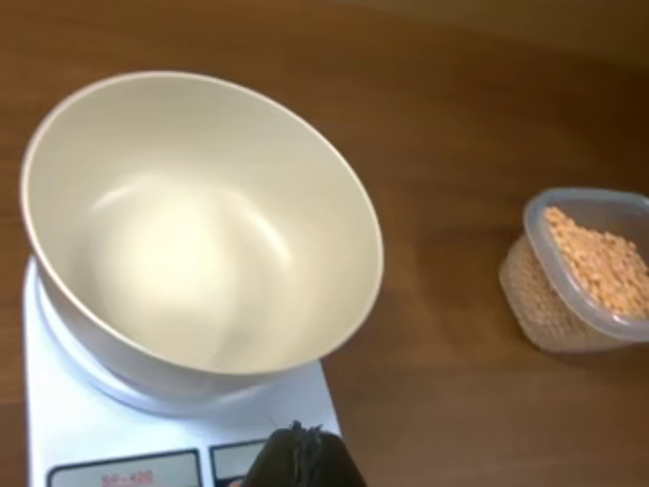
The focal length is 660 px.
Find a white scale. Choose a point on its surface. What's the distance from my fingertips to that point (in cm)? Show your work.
Where the fingertips would meet: pixel (308, 465), depth ≈ 9.5 cm
White scale: pixel (140, 461), depth ≈ 29.6 cm
Forward = object depth - fingertip depth = 29.6 - 9.5 = 20.1 cm
Right of the fingertips ≈ -7.8 cm
Down from the fingertips ≈ 6.9 cm
Straight-line distance = sqrt(forward^2 + right^2 + down^2) = sqrt(20.1^2 + (-7.8)^2 + 6.9^2) = 22.6 cm
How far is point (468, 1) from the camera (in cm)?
69.7
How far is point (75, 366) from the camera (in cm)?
30.2
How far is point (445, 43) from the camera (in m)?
0.694
